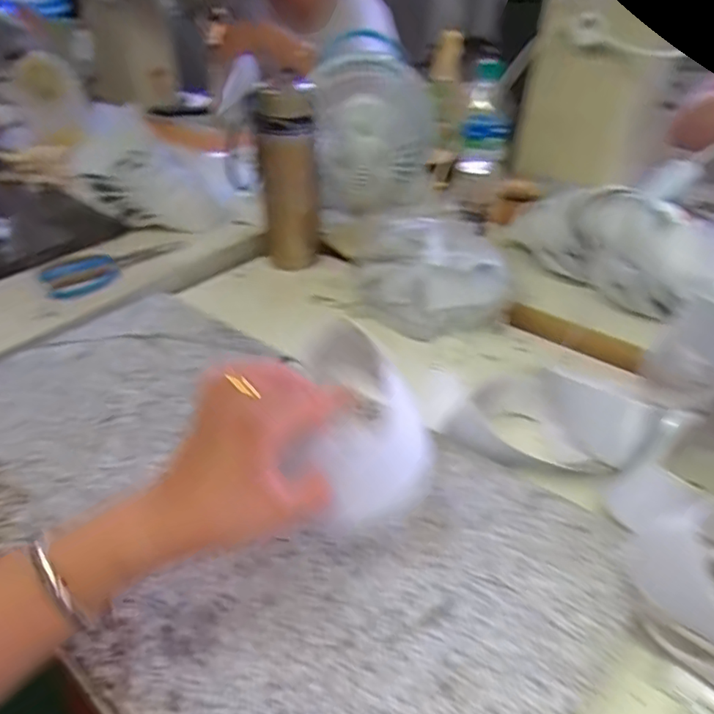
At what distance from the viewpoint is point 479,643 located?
1.142 feet

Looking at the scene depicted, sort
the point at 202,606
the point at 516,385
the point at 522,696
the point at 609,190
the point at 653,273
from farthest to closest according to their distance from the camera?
the point at 609,190 → the point at 653,273 → the point at 516,385 → the point at 202,606 → the point at 522,696

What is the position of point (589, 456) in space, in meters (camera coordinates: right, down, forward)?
(0.195, 0.083, 0.487)

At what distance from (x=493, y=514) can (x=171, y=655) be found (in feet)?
0.77

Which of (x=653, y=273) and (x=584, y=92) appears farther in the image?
(x=584, y=92)

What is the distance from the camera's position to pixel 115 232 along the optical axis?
0.86m

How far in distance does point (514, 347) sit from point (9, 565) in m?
0.52

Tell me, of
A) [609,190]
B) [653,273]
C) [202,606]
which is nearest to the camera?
[202,606]

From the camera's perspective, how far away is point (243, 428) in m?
0.33

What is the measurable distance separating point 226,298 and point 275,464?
461 millimetres

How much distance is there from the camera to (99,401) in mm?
537

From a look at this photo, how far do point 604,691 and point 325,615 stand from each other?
16.9 cm

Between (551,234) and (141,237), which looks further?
(141,237)

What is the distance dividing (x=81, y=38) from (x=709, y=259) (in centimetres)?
117.2

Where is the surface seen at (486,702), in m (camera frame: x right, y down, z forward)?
(0.072, 0.191, 0.321)

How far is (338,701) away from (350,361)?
0.26 m

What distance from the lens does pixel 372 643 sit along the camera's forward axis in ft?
1.15

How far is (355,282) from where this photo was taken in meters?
0.73

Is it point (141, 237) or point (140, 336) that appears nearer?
point (140, 336)

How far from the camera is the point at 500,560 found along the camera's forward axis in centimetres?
39.3

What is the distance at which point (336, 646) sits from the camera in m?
0.35

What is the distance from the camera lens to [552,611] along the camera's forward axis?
1.195 feet

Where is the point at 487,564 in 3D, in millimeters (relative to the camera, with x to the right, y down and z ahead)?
(89, 140, 393)
